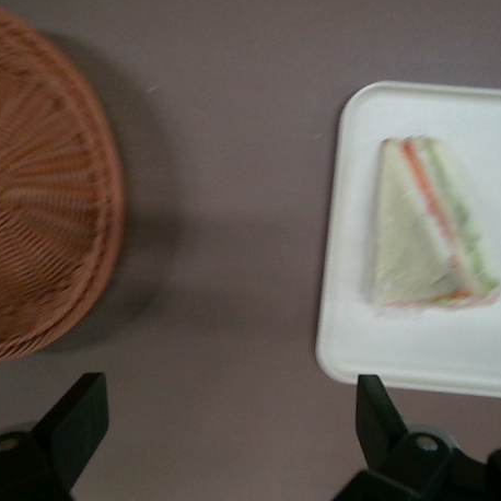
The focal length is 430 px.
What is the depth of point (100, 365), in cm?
41.9
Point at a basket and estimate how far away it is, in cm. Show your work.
Pixel: (6, 183)
Edges: (19, 20), (19, 356)
Size in pixels = 356 - 20 = 336 px
True size ≈ 26.6 cm
Distance = focal length × true size / size in pixels = 430 × 26.6 / 336 = 34.0 cm
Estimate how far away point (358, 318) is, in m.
0.391
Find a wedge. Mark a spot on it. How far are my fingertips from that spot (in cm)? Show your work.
Where the fingertips would meet: at (235, 380), depth ≈ 16.3 cm
Wedge: at (430, 228), depth ≈ 33.1 cm
Ahead = object depth - fingertip depth = 33.1 - 16.3 = 16.8 cm
Right of the fingertips ≈ 14.0 cm
Down from the fingertips ≈ -6.5 cm
Total distance = √(ahead² + right² + down²) = √(16.8² + 14.0² + (-6.5)²) = 22.8 cm
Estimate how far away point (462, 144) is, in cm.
35.7
